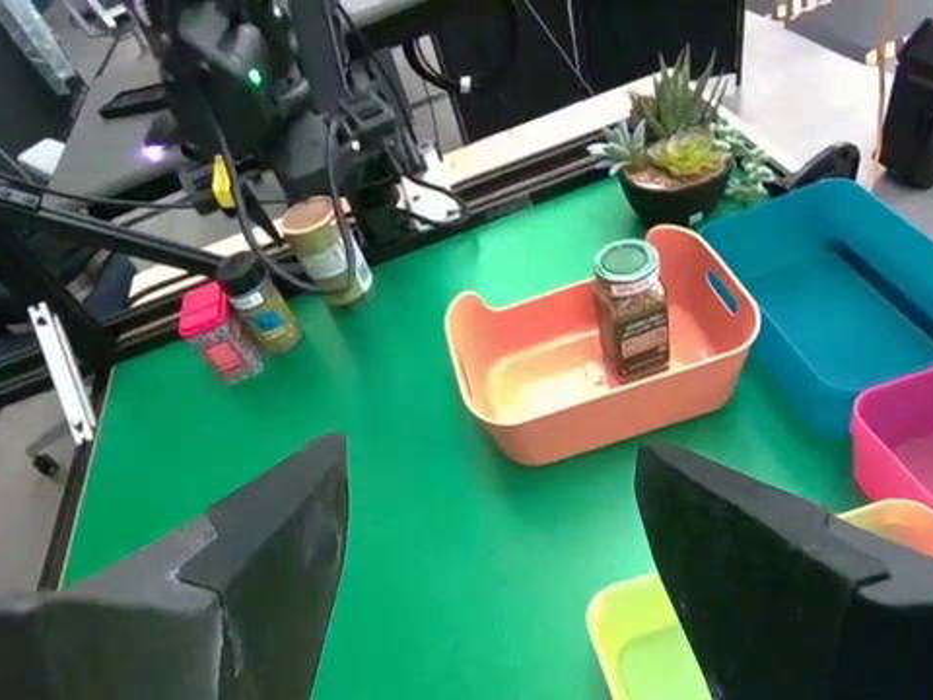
distance from fingertips to the yellow plastic tub at (638, 640) (centimetres)	32.3
